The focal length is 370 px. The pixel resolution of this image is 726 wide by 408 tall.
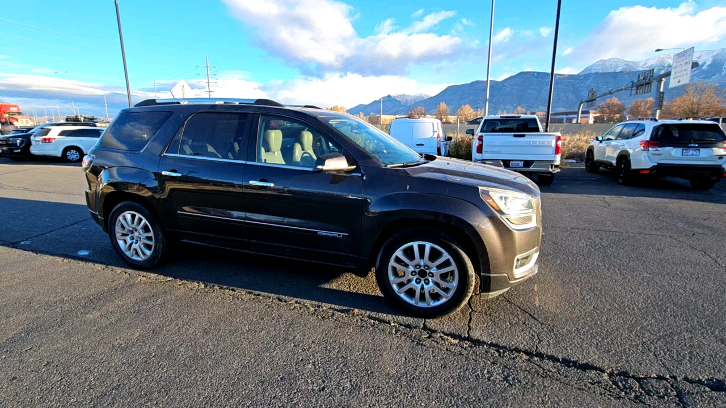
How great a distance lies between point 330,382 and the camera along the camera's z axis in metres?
2.35

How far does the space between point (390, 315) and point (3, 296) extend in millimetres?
3666

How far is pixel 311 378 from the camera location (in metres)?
2.39

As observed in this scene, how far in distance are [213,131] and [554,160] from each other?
8.12m

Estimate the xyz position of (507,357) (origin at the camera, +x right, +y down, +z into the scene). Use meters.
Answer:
(1.02, 1.09, 2.61)

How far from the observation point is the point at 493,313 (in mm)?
3191

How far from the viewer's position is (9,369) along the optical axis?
2.45m

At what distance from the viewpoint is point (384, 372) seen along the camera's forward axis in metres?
2.46

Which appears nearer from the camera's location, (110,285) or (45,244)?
(110,285)

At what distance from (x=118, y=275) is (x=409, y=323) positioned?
10.4ft

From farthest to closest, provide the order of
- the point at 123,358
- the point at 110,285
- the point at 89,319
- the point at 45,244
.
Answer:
the point at 45,244 → the point at 110,285 → the point at 89,319 → the point at 123,358

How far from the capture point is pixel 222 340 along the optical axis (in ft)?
9.11

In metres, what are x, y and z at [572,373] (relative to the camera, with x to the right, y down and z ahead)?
(1.38, 1.12, 2.44)

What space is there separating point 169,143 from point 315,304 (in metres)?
2.36

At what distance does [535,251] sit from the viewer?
3215 millimetres

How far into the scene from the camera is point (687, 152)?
339 inches

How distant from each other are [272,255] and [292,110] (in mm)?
1440

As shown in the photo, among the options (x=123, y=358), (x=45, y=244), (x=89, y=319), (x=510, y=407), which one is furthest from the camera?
(x=45, y=244)

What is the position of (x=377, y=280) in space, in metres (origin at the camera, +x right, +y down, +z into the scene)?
(0.13, 0.67, 3.23)

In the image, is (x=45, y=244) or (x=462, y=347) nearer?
(x=462, y=347)

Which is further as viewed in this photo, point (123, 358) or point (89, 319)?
point (89, 319)

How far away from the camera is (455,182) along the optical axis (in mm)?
3047

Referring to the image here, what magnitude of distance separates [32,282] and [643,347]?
5.57 m
